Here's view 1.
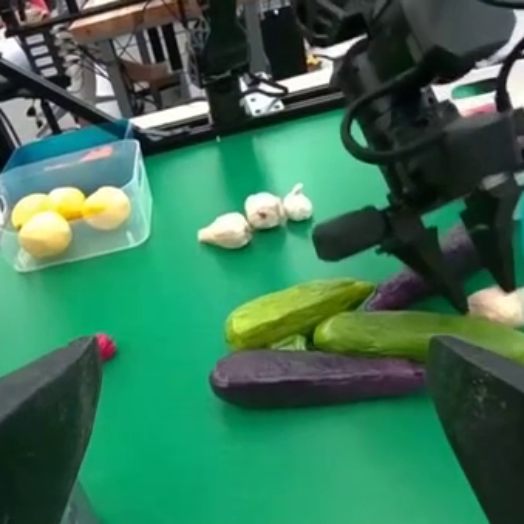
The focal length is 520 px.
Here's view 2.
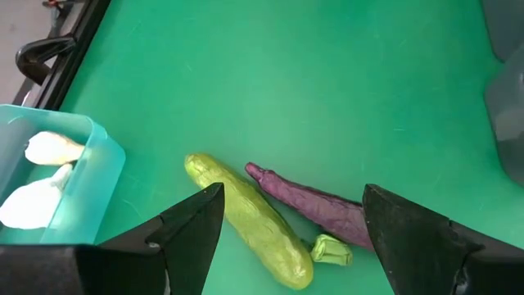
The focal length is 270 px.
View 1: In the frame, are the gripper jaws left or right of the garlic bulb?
Left
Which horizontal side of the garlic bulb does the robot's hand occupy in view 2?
Right
